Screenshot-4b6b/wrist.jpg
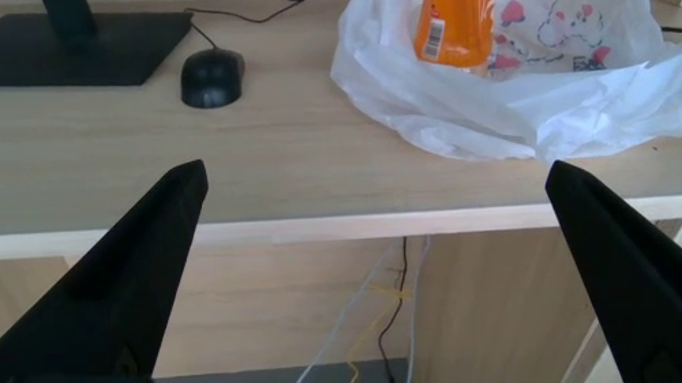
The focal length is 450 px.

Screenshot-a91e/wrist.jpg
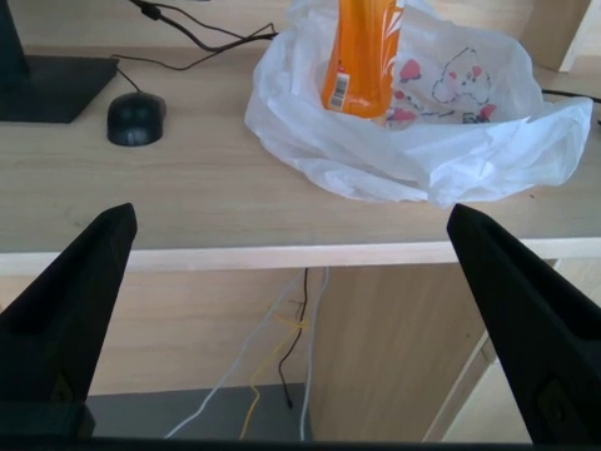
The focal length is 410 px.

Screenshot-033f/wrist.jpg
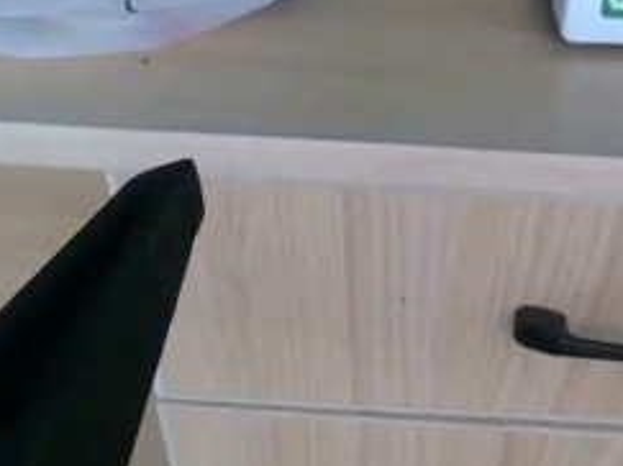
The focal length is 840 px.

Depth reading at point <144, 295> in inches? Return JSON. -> {"result_in": 4.5}
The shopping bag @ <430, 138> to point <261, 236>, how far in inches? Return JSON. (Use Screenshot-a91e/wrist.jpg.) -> {"result_in": 4.7}
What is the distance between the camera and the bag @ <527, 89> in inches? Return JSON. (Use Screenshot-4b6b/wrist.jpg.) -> {"result_in": 8.8}
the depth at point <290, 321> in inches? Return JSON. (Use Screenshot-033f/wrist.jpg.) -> {"result_in": 14.8}
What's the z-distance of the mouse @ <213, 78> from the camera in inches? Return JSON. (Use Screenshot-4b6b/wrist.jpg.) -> {"result_in": 14.9}
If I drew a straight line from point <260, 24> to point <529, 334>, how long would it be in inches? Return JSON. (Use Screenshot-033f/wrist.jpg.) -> {"result_in": 7.2}
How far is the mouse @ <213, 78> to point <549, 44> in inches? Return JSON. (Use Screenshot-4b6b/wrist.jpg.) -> {"result_in": 13.0}
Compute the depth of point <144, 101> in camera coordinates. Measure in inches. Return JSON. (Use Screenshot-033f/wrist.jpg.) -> {"result_in": 13.3}
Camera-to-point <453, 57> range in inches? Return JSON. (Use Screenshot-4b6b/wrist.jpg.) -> {"result_in": 15.5}
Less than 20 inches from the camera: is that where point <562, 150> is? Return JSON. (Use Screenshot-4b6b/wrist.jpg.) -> {"result": true}
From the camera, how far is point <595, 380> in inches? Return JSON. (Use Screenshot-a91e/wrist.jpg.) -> {"result_in": 3.0}
